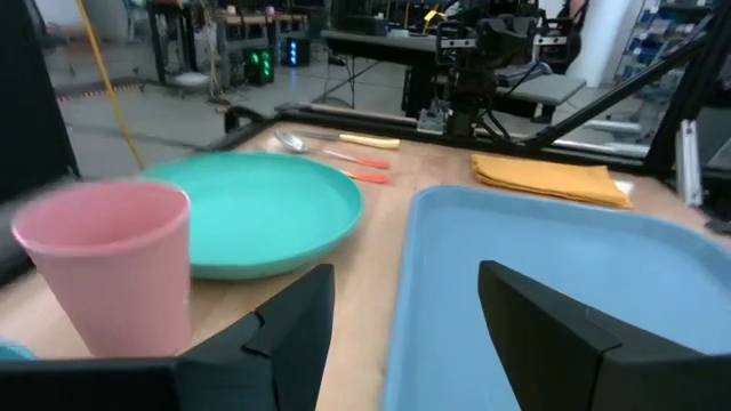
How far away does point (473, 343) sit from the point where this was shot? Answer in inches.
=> 11.4 inches
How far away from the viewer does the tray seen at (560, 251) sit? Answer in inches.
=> 16.4 inches
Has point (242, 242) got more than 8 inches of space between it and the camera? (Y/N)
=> Y
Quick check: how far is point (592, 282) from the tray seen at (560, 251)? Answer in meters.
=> 0.053 meters
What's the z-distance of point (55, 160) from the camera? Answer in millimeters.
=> 2289 millimeters
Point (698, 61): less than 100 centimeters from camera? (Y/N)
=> Y
